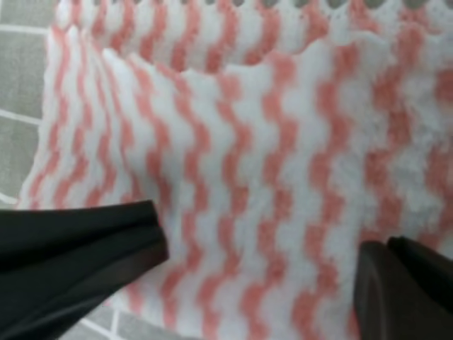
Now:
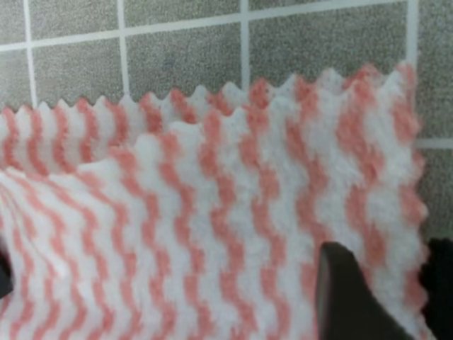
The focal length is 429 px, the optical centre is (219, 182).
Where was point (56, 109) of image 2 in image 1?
[189, 5]
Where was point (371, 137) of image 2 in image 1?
out of view
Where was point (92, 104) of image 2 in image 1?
[238, 4]
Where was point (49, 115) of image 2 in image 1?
[179, 11]
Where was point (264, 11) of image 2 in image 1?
out of view
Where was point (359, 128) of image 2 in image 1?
out of view
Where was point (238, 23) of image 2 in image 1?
out of view
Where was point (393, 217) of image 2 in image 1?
out of view
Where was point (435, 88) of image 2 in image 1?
out of view
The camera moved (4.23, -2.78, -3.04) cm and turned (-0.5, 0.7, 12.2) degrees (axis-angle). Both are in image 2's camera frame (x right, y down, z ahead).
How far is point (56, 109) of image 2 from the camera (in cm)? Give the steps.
In image 1: (189, 5)
Lens distortion: small
Corrected for the turn = (189, 5) rotated by (0.5, -0.7, -12.2) degrees = (146, 11)
Disparity in y = 11 - 109 = -98 px
Pixels from centre = 11 - 182 = -171 px
Depth = (focal length × move down - pixels from centre × move ahead) / disparity = (429 × (-2.78) - (-171) × (-3.04)) / (-98) = (-1192.62 - 519.84) / (-98) = -1712.46 / (-98) = 17.5 cm
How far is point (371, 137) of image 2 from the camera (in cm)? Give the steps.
In image 1: out of view, so can't triangulate
Depth ≈ 12.8 cm
